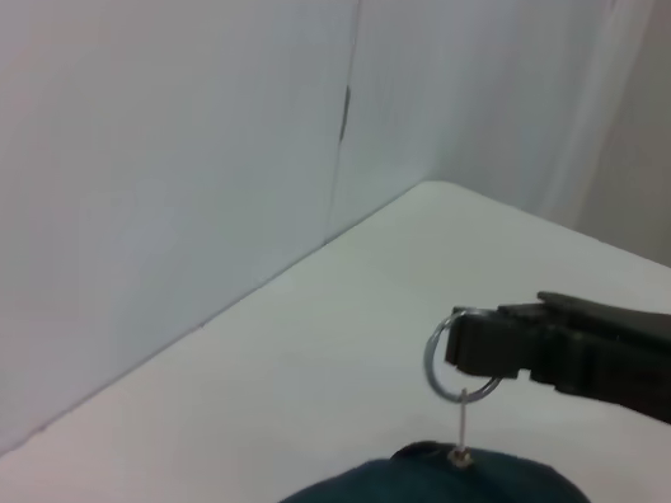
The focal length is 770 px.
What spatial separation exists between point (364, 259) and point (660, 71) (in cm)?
86.8

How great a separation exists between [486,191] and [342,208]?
0.363 metres

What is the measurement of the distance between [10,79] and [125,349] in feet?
0.661

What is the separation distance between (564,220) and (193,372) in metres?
1.026

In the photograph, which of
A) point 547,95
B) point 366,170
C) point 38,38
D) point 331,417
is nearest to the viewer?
point 38,38

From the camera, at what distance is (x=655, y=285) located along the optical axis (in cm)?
68.4

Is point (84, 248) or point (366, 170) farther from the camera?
point (366, 170)

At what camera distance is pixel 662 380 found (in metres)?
0.301

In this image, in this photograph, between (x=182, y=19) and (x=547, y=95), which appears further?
(x=547, y=95)

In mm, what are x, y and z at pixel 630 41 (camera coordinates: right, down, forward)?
(469, -334, 1244)

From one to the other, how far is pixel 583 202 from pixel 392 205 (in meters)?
0.818

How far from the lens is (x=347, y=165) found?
633 mm

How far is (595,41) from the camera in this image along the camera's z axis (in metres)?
1.088

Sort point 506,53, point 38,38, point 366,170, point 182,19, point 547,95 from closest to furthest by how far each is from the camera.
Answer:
1. point 38,38
2. point 182,19
3. point 366,170
4. point 506,53
5. point 547,95

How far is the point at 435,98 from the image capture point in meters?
0.726

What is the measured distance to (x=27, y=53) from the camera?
1.088 feet

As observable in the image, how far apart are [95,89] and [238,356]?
218 millimetres

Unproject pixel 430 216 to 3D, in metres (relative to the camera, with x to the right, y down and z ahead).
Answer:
(0.090, -0.033, 0.737)

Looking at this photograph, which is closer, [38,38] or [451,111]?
[38,38]

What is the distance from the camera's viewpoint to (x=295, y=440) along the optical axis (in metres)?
0.465

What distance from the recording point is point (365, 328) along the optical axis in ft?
1.878

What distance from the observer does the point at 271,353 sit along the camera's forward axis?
1.743 feet

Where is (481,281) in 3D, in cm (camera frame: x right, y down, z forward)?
(12.3, 2.5, 65.1)
